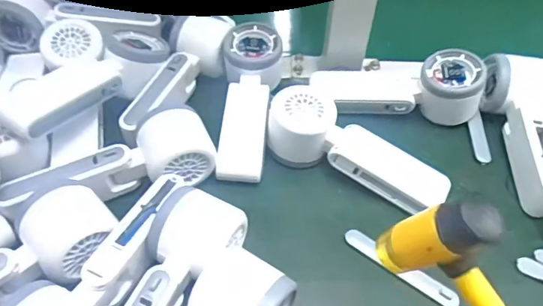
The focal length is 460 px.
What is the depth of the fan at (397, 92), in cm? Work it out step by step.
Edge pixels: (310, 85), (478, 56)
Physical size: about 16.8 cm
Size in pixels = sqrt((478 - 310)^2 + (85 - 56)^2) = 170 px
Depth = focal length * physical size / size in pixels = 460 * 16.8 / 170 = 45.5 cm
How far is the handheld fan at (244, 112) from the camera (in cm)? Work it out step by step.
Edge pixels: (252, 22), (245, 182)
Physical size: about 15.6 cm
Size in pixels = sqrt((252 - 245)^2 + (182 - 22)^2) = 160 px
Depth = focal length * physical size / size in pixels = 460 * 15.6 / 160 = 44.9 cm
